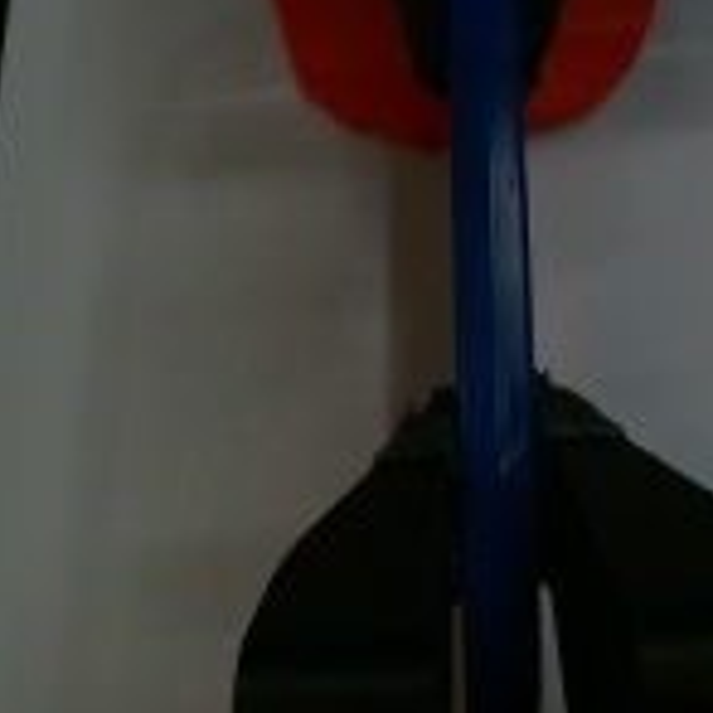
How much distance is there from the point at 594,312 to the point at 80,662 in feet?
0.446

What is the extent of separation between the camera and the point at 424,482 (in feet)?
0.334

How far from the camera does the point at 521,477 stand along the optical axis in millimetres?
114

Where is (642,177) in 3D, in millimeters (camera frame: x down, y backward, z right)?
(-34, -184, 72)

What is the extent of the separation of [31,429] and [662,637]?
0.173 meters

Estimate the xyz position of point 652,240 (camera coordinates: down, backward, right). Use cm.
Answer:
(-2.1, -17.9, 7.3)

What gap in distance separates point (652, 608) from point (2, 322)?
0.613ft

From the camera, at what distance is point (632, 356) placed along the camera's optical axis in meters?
0.174

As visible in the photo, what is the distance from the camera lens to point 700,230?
17.8 cm

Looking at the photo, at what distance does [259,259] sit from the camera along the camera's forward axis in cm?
20.0

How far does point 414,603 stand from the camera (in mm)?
80

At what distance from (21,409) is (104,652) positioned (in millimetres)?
53

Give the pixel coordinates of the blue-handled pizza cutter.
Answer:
(487, 249)

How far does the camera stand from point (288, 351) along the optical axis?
0.192 m

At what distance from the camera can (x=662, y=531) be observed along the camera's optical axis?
85 mm
